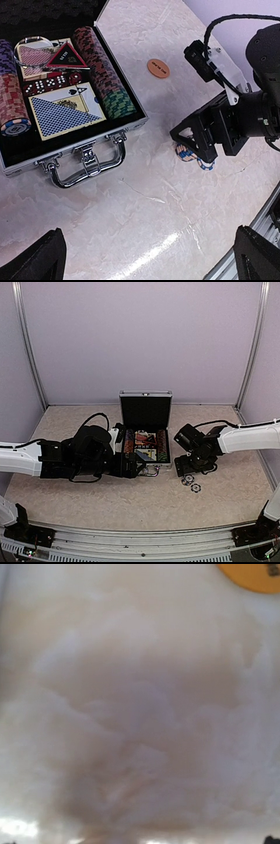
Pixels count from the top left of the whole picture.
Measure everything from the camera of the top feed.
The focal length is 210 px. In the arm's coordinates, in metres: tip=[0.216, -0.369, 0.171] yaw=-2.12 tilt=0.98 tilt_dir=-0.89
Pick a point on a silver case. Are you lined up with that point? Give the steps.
Silver case: pixel (27, 165)
Where the gripper would land if lowered vertically: (89, 235)
Offset right in the picture ≈ -0.081 m
Offset up in the picture ≈ 0.070 m
Picture right, in the arm's axes = (cos(yaw), sin(yaw)) = (cos(-2.12), sin(-2.12)) = (-0.522, -0.853)
Picture up, in the arm's axes = (-sin(yaw), cos(yaw)) = (0.853, -0.522)
Move = offset right · picture right + offset up · picture up = -0.081 · (-0.522, -0.853) + 0.070 · (0.853, -0.522) = (0.102, 0.033) m
Goal = tip + move = (0.216, -0.369) + (0.102, 0.033) = (0.318, -0.336) m
Distance to move = √(0.102² + 0.033²) = 0.107 m
Lined up (within 0.02 m)? 0.107 ≥ 0.02, so no
